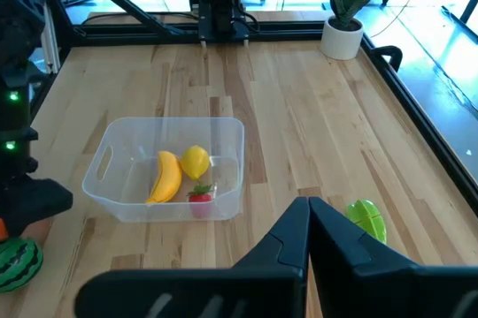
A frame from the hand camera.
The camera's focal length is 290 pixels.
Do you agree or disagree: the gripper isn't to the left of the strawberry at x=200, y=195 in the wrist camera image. agree
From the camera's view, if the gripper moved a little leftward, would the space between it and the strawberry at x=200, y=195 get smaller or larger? smaller
